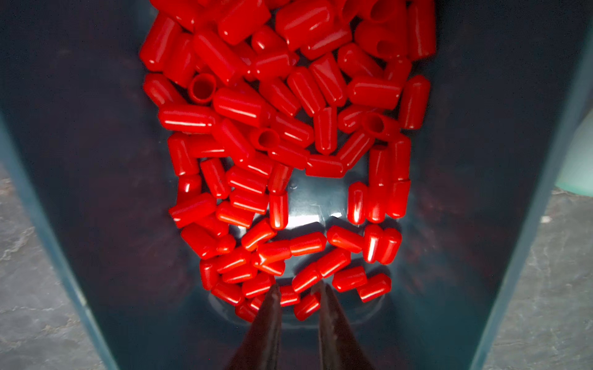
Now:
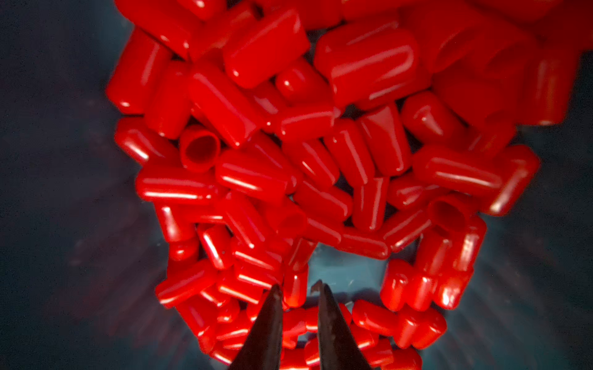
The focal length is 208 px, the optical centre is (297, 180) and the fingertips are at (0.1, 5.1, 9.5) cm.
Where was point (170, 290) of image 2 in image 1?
[181, 211]
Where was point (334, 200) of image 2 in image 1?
[299, 129]
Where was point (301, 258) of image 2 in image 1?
[281, 182]
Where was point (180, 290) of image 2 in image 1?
[189, 212]
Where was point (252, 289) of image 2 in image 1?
[245, 213]
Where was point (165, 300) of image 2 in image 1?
[177, 219]
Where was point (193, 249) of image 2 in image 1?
[197, 183]
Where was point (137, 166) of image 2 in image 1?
[157, 110]
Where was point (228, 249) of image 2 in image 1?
[224, 179]
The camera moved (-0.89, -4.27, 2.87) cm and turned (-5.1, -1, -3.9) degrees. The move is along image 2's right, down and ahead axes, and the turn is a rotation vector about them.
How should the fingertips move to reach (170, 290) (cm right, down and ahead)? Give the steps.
Match in image 1: (181, 211)
Lens distortion: small
Without the rotation = (181, 211) rotated by (5.1, 1, 3.9) degrees = (185, 184)
Parallax in y = 184 - 290 = -106 px
Pixels from centre = 184 - 180 = 4 px
Depth = (focal length × move down - pixels from centre × move ahead) / parallax = (208 × (-4.27) - 4 × 2.87) / (-106) = (-888.16 - 11.48) / (-106) = -899.64 / (-106) = 8.5 cm
Right of the camera ≈ -5.2 cm
Down from the camera ≈ 4.2 cm
From the fingertips = (right, down, depth) - fingertips = (-5.2, 4.2, 8.5) - (0.1, 5.1, 9.5) = (-5.3, -0.9, -1.0) cm
Between the fingers? no
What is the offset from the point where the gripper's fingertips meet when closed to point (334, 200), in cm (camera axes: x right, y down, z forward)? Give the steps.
Match in image 1: (299, 129)
Lens distortion: small, but non-square pixels can throw off triangulation
Depth ≈ 8.1 cm
Right of the camera = (x - centre x) × depth / focal length = (334 - 297) × 8.1 / 208 = 1.4 cm
Down from the camera = (y - centre y) × depth / focal length = (200 - 180) × 8.1 / 208 = 0.8 cm
From the fingertips = (right, down, depth) - fingertips = (1.4, 0.8, 8.1) - (0.1, 5.1, 9.5) = (1.3, -4.3, -1.4) cm
Between the fingers? no
